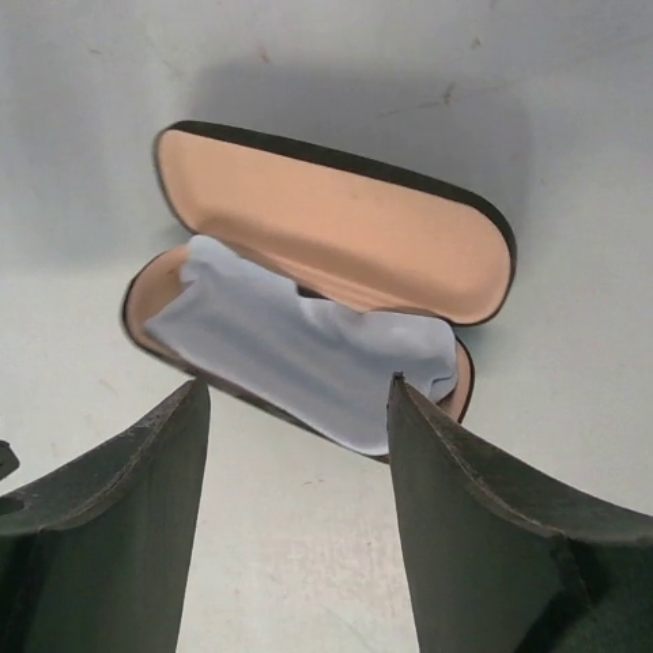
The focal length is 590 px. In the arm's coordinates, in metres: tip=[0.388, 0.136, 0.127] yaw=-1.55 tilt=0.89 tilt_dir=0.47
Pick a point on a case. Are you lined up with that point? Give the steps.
Case: at (388, 241)
Going straight down, the gripper lands at: (422, 339)
Error right in the picture ~ -0.011 m
Error up in the picture ~ 0.041 m
Picture right, in the arm's axes = (cos(yaw), sin(yaw)) = (cos(-1.55), sin(-1.55)) = (0.021, -1.000)
Picture up, in the arm's axes = (-sin(yaw), cos(yaw)) = (1.000, 0.021)
Move = error right * picture right + error up * picture up = -0.011 * (0.021, -1.000) + 0.041 * (1.000, 0.021) = (0.041, 0.012) m
Goal = tip + move = (0.388, 0.136) + (0.041, 0.012) = (0.429, 0.148) m
Distance to move = sqrt(0.041**2 + 0.012**2) = 0.043 m
Lined up (within 0.02 m)? 0.043 >= 0.02, so no
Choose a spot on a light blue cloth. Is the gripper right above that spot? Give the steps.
Light blue cloth: at (316, 354)
Going straight down, the gripper lands at: (422, 339)
Error right in the picture ~ -0.048 m
Error up in the picture ~ -0.009 m
Picture right, in the arm's axes = (cos(yaw), sin(yaw)) = (cos(-1.55), sin(-1.55)) = (0.021, -1.000)
Picture up, in the arm's axes = (-sin(yaw), cos(yaw)) = (1.000, 0.021)
Move = error right * picture right + error up * picture up = -0.048 * (0.021, -1.000) + (-0.009) * (1.000, 0.021) = (-0.010, 0.048) m
Goal = tip + move = (0.388, 0.136) + (-0.010, 0.048) = (0.378, 0.184) m
Distance to move = sqrt((-0.010)**2 + 0.048**2) = 0.049 m
Lined up (within 0.02 m)? 0.049 >= 0.02, so no
